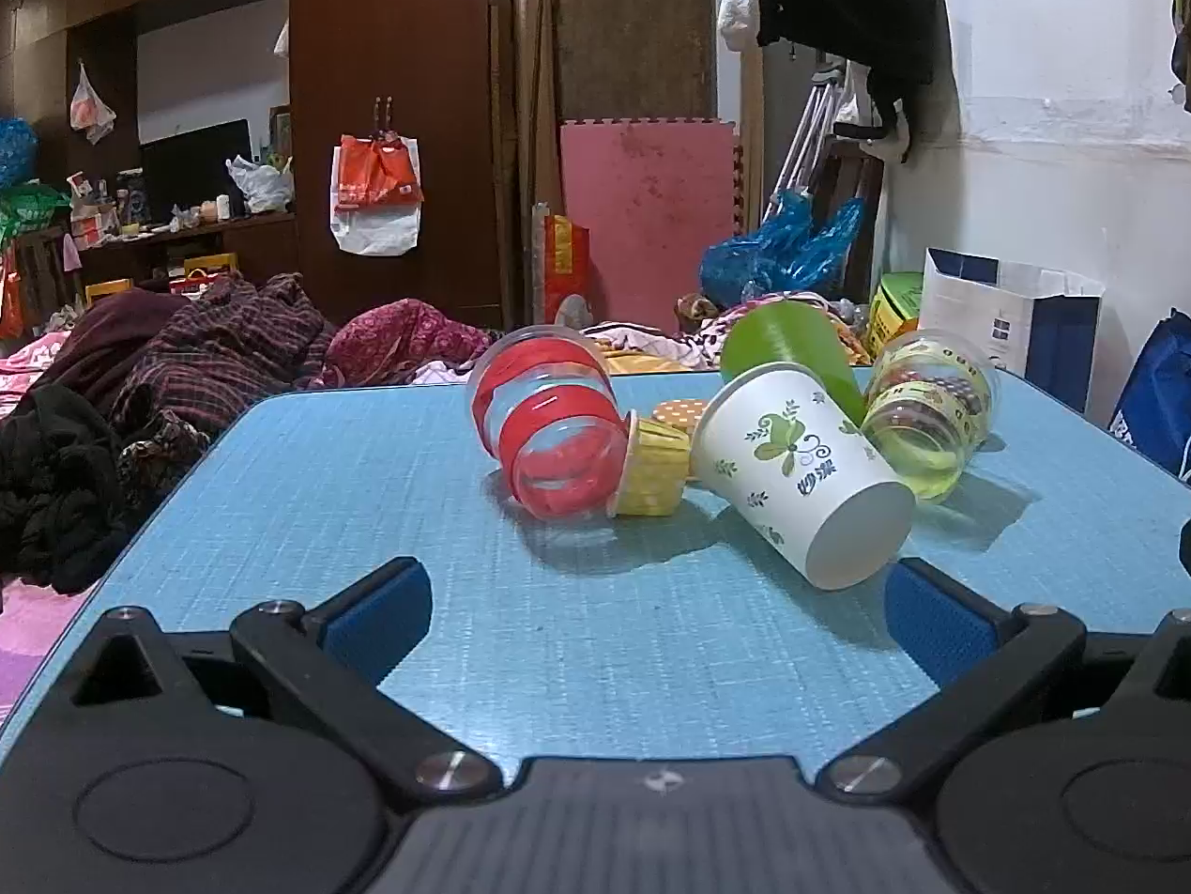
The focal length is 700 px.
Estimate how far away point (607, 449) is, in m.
0.294
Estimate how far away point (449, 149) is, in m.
2.276
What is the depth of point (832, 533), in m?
0.246
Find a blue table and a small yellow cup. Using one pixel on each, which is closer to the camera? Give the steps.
Blue table: at (299, 489), depth: about 33.4 cm
Small yellow cup: at (651, 467), depth: about 29.8 cm
Depths: 29.8 < 33.4
Closer: small yellow cup
